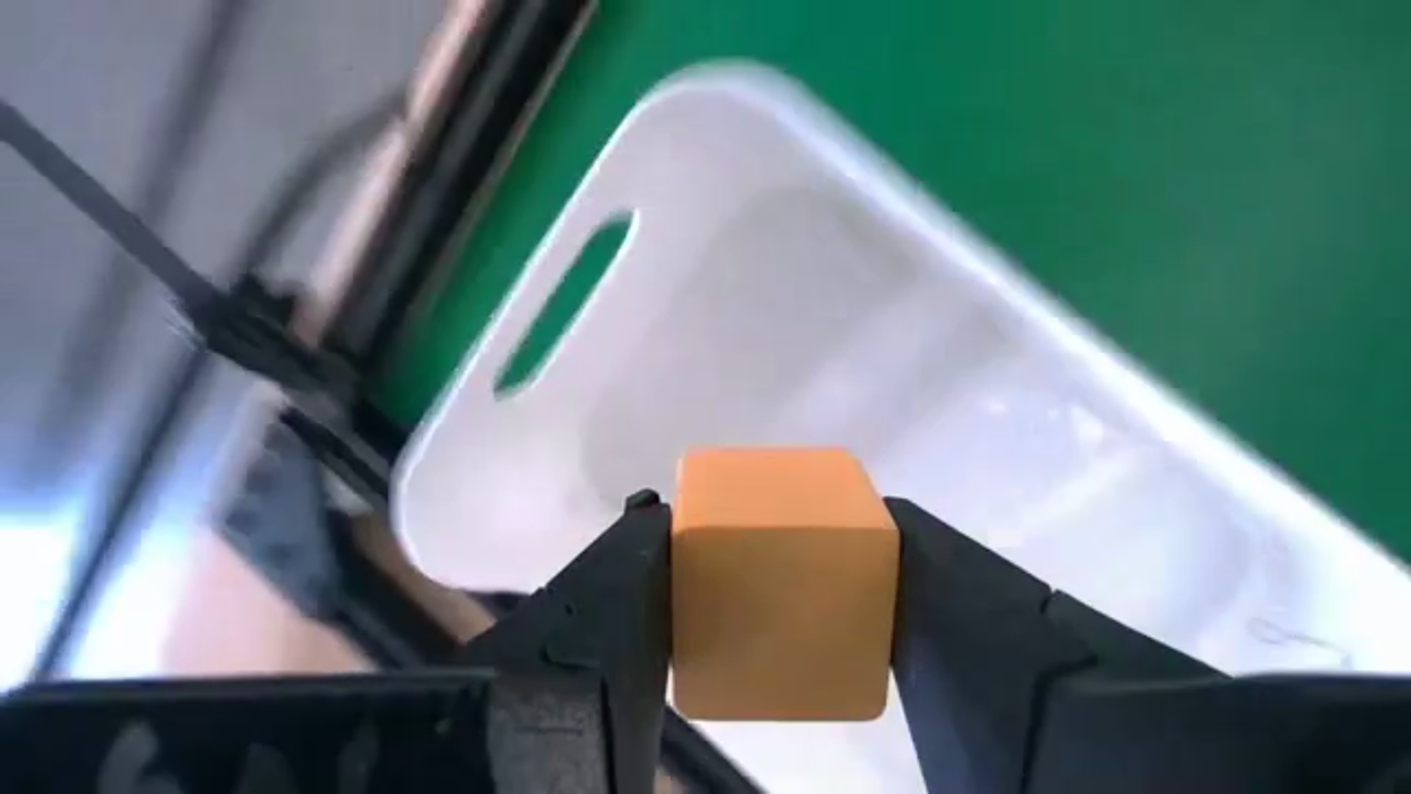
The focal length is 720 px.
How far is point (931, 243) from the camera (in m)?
0.138
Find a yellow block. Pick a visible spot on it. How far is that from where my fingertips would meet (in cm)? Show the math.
Where the fingertips would meet: at (777, 528), depth ~ 11.0 cm
Yellow block: at (785, 543), depth ~ 9.1 cm
Ahead = object depth - fingertip depth = 9.1 - 11.0 = -1.9 cm
Right of the fingertips ~ -0.1 cm
Down from the fingertips ~ -0.1 cm
Distance = sqrt(ahead**2 + right**2 + down**2) = sqrt((-1.9)**2 + (-0.1)**2 + (-0.1)**2) = 1.9 cm
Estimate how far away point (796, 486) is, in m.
0.103
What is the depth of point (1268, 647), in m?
0.196
